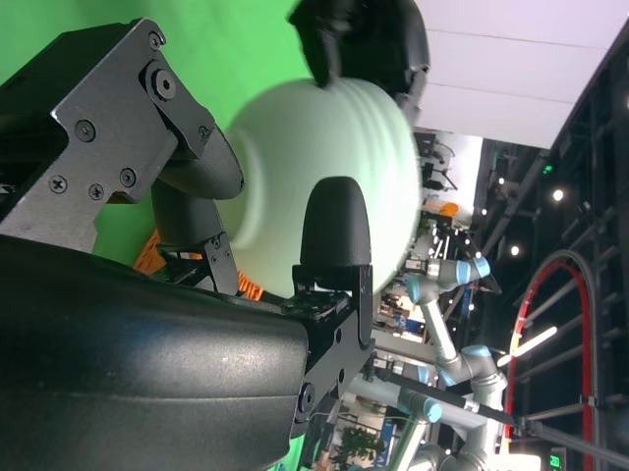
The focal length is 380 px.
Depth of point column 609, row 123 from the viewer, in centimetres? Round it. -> 438 cm.
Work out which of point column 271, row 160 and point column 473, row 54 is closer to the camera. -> Point column 271, row 160.
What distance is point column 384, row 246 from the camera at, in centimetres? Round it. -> 27 cm.
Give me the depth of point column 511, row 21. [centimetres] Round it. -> 211 cm.
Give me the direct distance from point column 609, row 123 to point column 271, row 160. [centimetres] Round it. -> 550 cm.
